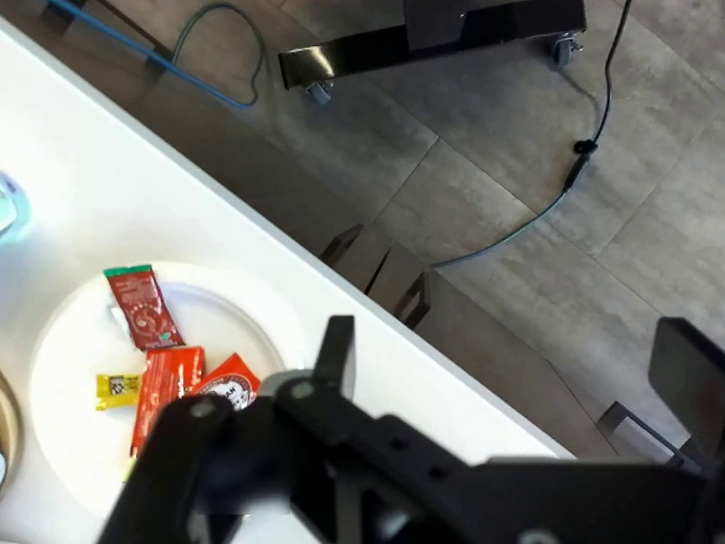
Query: Give the depth of the orange sachet at x=171, y=370 relative to the camera.
(1) 44.8 centimeters
(2) 70.1 centimeters
Result: 1
Query: Quick one: the white plate at x=66, y=445 nearer the lens than the spot at pixel x=663, y=298?
(1) Yes
(2) No
Result: 1
Query: Give the 3D distance separating the spot at pixel x=454, y=214 and the orange sachet at x=171, y=370.
(1) 63.8 centimeters
(2) 91.9 centimeters
(3) 132.3 centimeters
Result: 2
Query: For the spot at pixel x=452, y=494 and the spot at pixel x=454, y=214, which is farther from the camera?
(1) the spot at pixel x=452, y=494
(2) the spot at pixel x=454, y=214
Result: 2
Query: how far between the spot at pixel x=665, y=323 and the white plate at x=66, y=445
(1) 73.2 centimeters
(2) 114.5 centimeters
(3) 46.8 centimeters
(4) 29.9 centimeters
Result: 3
